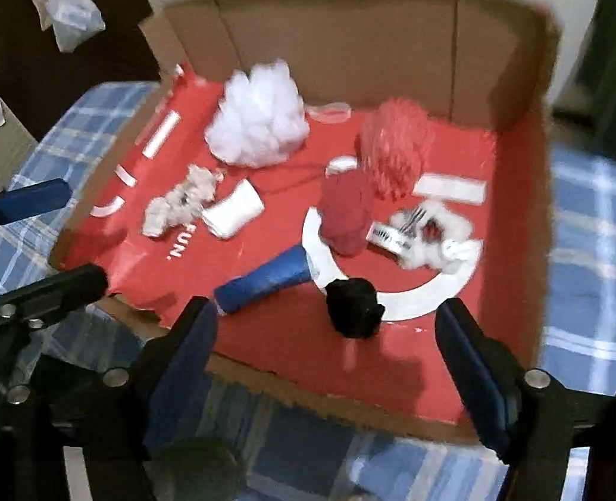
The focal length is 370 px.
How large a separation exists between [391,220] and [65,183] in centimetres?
22.5

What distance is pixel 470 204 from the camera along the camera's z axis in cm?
26.9

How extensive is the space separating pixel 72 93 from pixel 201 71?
120.8 cm

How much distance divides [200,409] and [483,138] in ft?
1.06

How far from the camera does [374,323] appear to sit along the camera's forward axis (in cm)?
22.4

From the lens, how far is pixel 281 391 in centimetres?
20.7

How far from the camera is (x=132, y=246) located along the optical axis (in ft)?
1.02

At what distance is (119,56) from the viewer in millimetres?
1296

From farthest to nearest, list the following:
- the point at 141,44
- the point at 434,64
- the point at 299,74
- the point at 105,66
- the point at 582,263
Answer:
the point at 141,44
the point at 105,66
the point at 299,74
the point at 434,64
the point at 582,263

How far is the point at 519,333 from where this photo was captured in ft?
0.60

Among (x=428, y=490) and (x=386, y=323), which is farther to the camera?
(x=386, y=323)

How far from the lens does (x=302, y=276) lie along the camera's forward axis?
25.8 cm

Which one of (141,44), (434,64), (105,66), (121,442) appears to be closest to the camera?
(121,442)

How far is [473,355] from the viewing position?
87 mm

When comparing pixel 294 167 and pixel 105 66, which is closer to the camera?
pixel 294 167

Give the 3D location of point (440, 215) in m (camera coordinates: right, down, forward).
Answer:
(0.097, -0.024, 0.258)

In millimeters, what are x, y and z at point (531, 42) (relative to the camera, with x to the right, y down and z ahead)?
(164, -148, 201)

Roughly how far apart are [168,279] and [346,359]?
16.2 cm

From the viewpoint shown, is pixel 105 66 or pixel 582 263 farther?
pixel 105 66

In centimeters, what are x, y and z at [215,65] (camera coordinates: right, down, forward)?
(-10.0, -19.2, 34.5)

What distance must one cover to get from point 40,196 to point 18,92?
1.26 meters

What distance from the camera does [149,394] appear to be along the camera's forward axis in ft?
0.24

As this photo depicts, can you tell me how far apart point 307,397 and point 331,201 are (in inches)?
5.44
